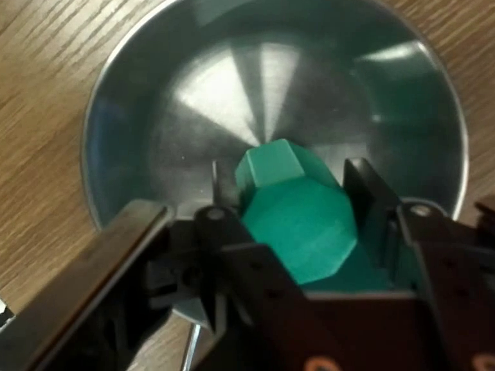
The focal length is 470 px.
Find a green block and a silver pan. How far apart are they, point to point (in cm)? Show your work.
Green block: at (302, 233), depth ≈ 14.8 cm
Silver pan: at (147, 120), depth ≈ 19.8 cm
Offset across the image ≈ 6.7 cm
Depth offset = 19.8 - 14.8 = 5.0 cm
Total distance = sqrt(offset across the image^2 + depth offset^2) = sqrt(6.7^2 + 5.0^2) = 8.4 cm
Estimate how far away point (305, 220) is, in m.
0.15
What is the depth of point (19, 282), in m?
0.22
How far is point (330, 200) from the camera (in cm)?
15.0
